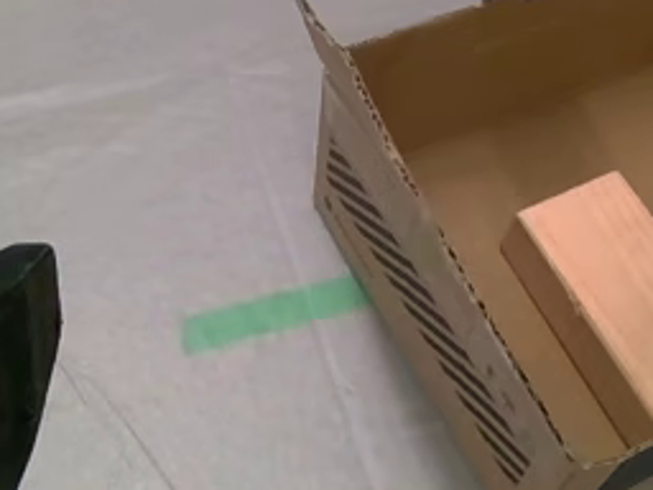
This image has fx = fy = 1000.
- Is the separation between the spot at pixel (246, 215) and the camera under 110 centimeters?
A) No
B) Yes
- B) Yes
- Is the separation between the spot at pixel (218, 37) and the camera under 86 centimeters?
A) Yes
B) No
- A) Yes
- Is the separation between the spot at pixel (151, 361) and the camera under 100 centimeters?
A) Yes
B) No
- A) Yes
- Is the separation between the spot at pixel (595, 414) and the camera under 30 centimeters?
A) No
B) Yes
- A) No
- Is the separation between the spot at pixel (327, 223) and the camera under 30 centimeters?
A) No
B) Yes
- A) No
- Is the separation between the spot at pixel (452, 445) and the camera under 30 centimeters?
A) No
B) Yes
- A) No
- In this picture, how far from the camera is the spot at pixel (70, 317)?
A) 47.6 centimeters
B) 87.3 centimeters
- A) 47.6 centimeters
